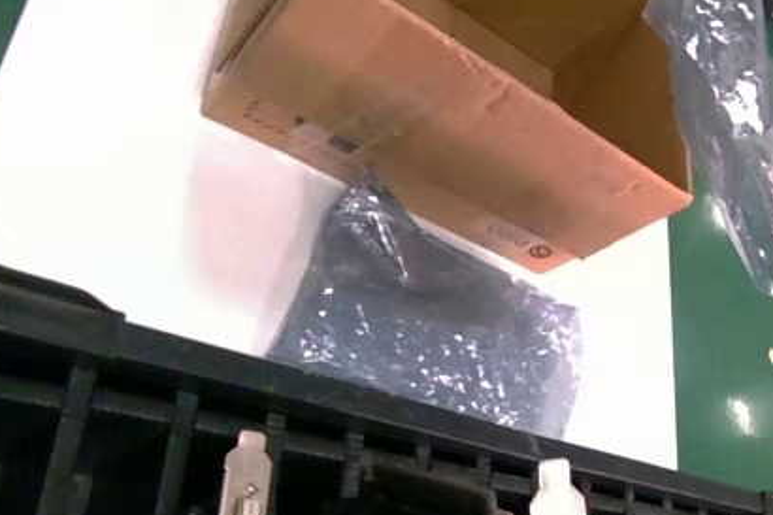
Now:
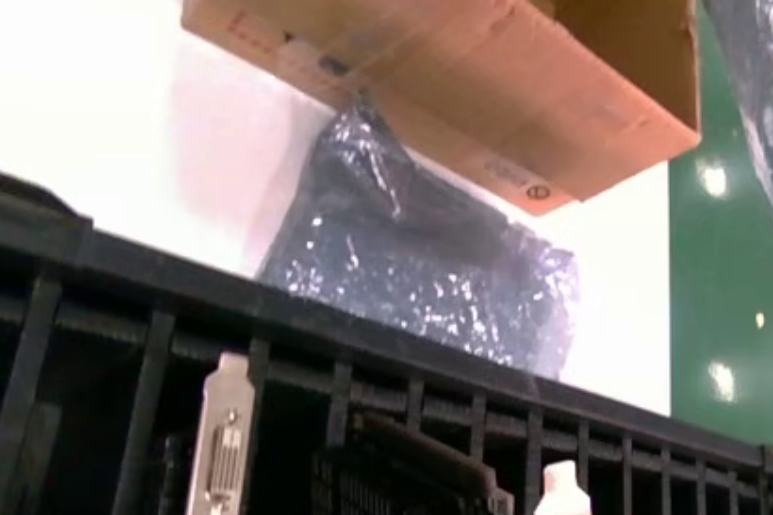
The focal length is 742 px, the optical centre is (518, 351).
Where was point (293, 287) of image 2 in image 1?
[307, 354]
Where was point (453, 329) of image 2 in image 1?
[460, 387]
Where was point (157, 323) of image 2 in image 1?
[182, 402]
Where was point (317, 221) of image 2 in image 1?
[329, 290]
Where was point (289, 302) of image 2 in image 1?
[303, 379]
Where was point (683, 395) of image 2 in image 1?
[698, 433]
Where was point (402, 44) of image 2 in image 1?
[406, 123]
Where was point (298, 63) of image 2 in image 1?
[310, 142]
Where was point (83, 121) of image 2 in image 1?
[112, 208]
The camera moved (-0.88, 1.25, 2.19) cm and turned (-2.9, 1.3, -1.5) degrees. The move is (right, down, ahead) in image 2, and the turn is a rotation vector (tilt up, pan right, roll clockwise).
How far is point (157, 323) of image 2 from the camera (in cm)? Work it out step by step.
Same point in image 1: (182, 402)
Lens distortion: small
With the camera's turn undone = (182, 402) rotated by (2.9, -1.3, 1.5) degrees = (161, 356)
Parallax in y = 356 - 323 = 33 px
Pixels from centre = 356 - 351 = 5 px
Depth = (focal length * move down - pixels from centre * move ahead) / parallax = (742 * 1.25 - 5 * 2.19) / 33 = (927.5 - 10.95) / 33 = 916.55 / 33 = 27.8 cm
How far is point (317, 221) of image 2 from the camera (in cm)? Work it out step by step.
Same point in image 1: (329, 290)
Lens distortion: small
With the camera's turn undone = (329, 290) rotated by (2.9, -1.3, 1.5) degrees = (312, 246)
Parallax in y = 246 - 221 = 25 px
Pixels from centre = 246 - 351 = -105 px
Depth = (focal length * move down - pixels from centre * move ahead) / parallax = (742 * 1.25 - (-105) * 2.19) / 25 = (927.5 - (-229.95)) / 25 = 1157.45 / 25 = 46.3 cm
